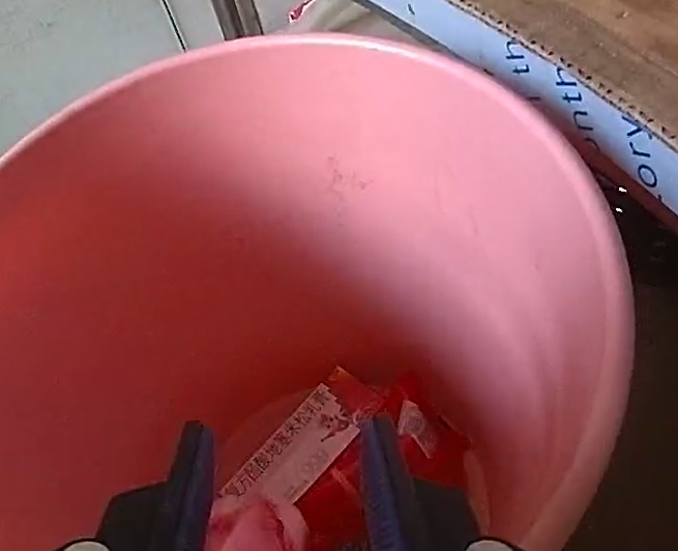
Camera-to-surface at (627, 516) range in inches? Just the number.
14.1

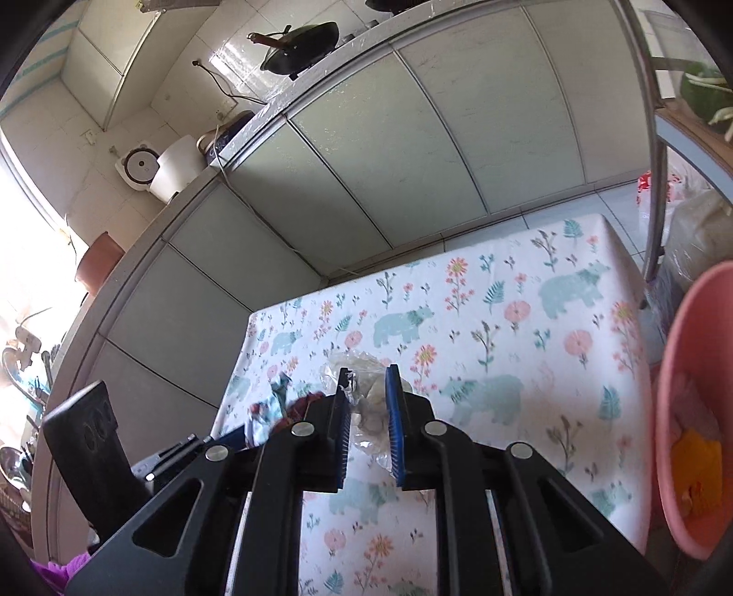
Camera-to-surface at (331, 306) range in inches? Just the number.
13.7

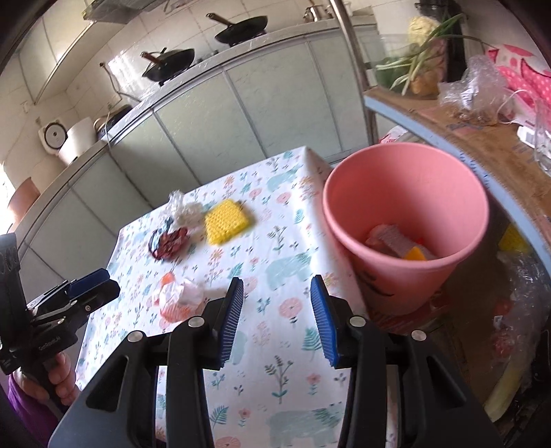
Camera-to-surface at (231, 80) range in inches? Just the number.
30.2

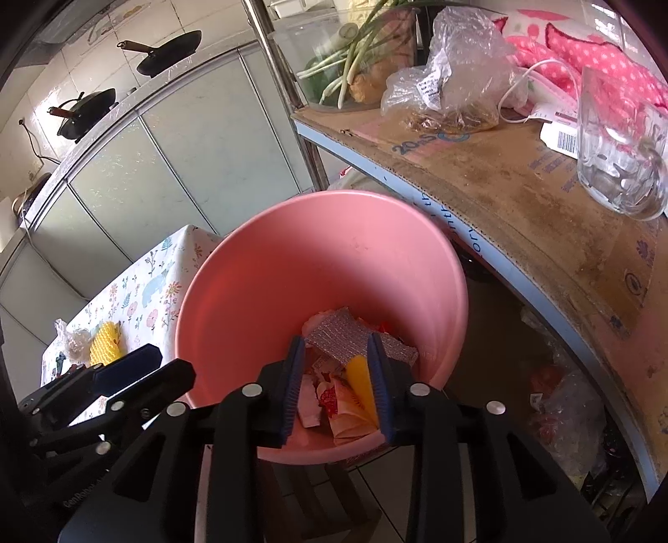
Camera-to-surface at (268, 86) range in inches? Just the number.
27.3

